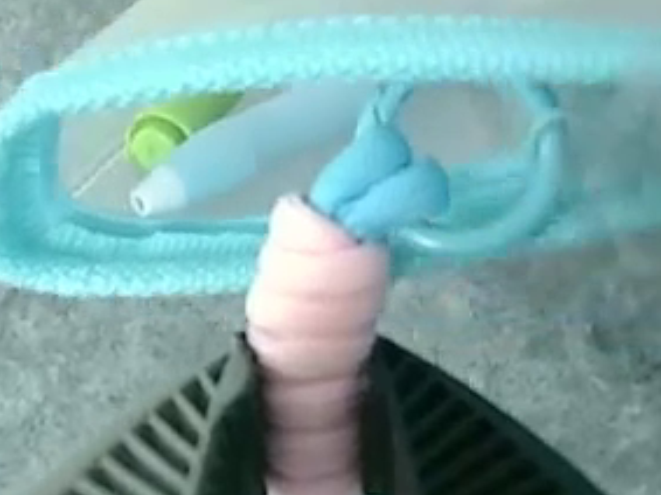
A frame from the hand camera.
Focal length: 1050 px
In camera coordinates, pixel (575, 318) has a depth of 26.0 centimetres.
The camera is separated from pixel (64, 379) by 31.0 centimetres.
Looking through the camera, pixel (531, 405) is about 26.2 centimetres away.
Pixel (274, 318) and pixel (575, 318) sit about 15.3 centimetres from each other.
Looking through the camera, pixel (255, 360) is about 12.5 centimetres away.
Pixel (531, 405) and pixel (363, 213) sit about 15.7 centimetres from each other.
The distance from pixel (255, 360) to pixel (400, 435) is 2.3 centimetres.
